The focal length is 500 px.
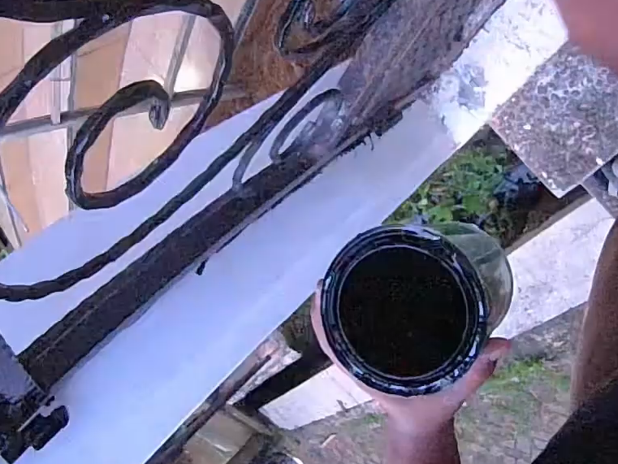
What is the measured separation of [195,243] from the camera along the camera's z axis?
58.1 centimetres

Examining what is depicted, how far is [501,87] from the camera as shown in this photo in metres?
0.90

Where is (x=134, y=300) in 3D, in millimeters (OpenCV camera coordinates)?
(-196, 75, 532)

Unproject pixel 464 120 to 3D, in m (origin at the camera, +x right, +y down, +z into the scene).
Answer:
(0.318, -0.232, 0.990)

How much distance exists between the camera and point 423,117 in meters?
0.99

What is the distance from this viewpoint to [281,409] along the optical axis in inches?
178.23

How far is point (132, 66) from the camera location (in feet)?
5.22

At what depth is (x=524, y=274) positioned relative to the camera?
76.34 inches

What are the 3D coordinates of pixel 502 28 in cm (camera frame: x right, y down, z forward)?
(34.7, -38.1, 82.7)

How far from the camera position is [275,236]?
772 millimetres

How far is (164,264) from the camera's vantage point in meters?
0.54

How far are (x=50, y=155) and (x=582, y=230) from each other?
2.42 m

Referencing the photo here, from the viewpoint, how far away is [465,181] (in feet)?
7.08

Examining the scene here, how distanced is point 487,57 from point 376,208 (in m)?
0.37
